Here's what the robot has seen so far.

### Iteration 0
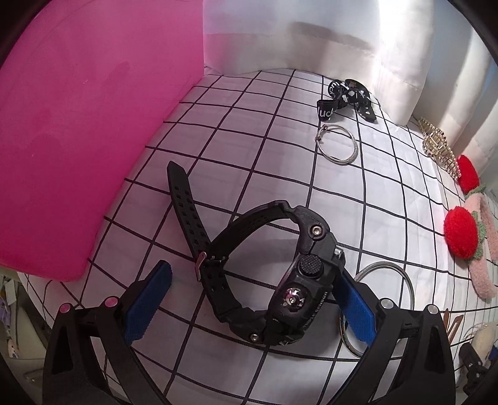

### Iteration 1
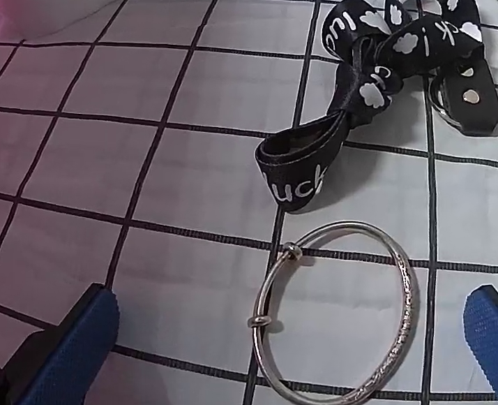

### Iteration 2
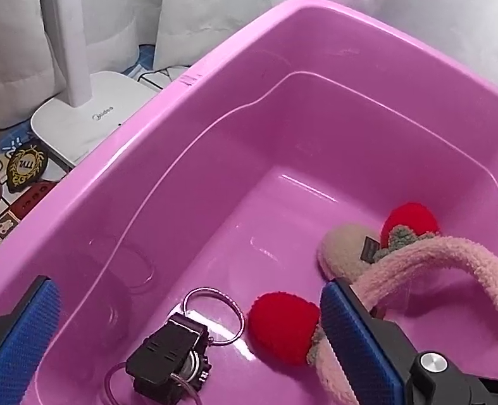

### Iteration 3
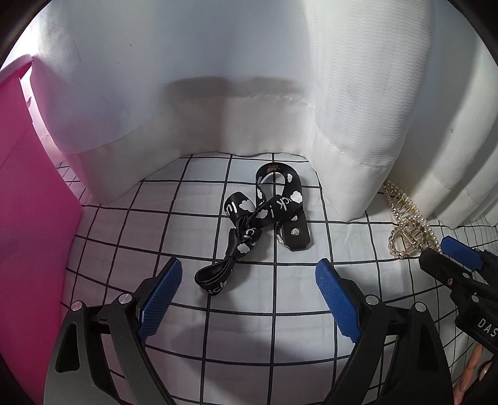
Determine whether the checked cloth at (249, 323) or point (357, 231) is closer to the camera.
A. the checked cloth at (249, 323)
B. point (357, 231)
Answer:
A
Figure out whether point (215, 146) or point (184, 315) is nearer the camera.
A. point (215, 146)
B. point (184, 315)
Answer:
B
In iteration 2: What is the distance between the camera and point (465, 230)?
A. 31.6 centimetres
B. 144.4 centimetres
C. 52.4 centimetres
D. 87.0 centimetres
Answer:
A
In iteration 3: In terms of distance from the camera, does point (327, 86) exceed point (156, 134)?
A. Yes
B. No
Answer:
B
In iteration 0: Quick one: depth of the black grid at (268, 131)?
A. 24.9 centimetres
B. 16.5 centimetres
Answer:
B
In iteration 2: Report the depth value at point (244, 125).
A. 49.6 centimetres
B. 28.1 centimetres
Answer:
B
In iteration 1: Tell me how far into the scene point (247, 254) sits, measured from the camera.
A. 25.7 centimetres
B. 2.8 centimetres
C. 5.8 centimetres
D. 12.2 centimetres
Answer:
D
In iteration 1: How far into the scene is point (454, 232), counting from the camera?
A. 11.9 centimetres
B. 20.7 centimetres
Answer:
A
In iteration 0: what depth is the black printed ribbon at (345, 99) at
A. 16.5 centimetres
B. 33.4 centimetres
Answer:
A
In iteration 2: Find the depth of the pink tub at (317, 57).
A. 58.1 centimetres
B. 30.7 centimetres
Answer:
B
